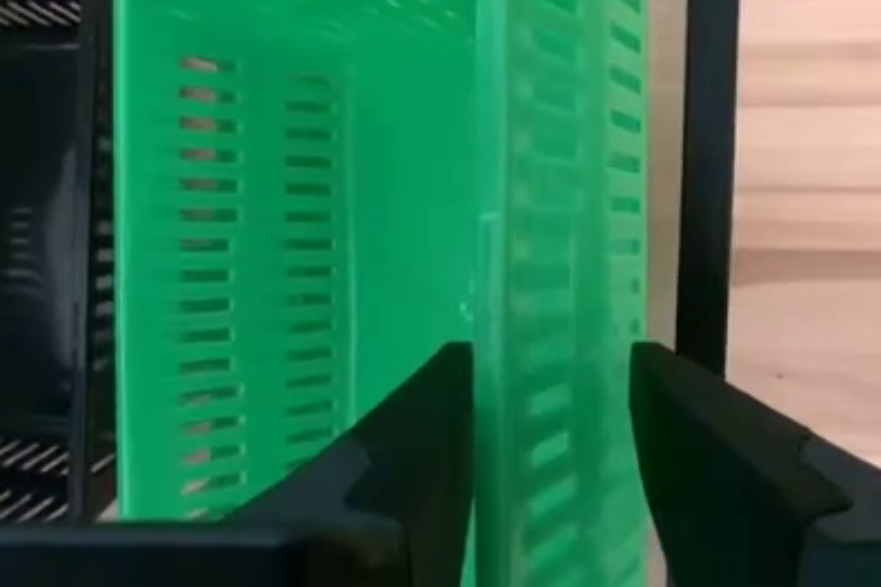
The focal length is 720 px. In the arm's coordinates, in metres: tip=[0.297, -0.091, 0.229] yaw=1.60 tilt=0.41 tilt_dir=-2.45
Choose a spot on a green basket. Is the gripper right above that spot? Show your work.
Green basket: pixel (381, 7)
Going straight down, the gripper lands at: (566, 368)
Gap right in the image ~ -0.053 m
Gap up in the image ~ 0.073 m
Image right, in the arm's axes = (cos(yaw), sin(yaw)) = (cos(1.60), sin(1.60)) = (-0.029, 1.000)
Image up, in the arm's axes = (-sin(yaw), cos(yaw)) = (-1.000, -0.029)
Move = gap right * image right + gap up * image up = -0.053 * (-0.029, 1.000) + 0.073 * (-1.000, -0.029) = (-0.071, -0.055) m
New position = tip + move = (0.297, -0.091) + (-0.071, -0.055) = (0.226, -0.146) m
Length of the move = sqrt((-0.071)**2 + (-0.055)**2) = 0.090 m
Lined up (within 0.02 m)? 0.090 >= 0.02, so no
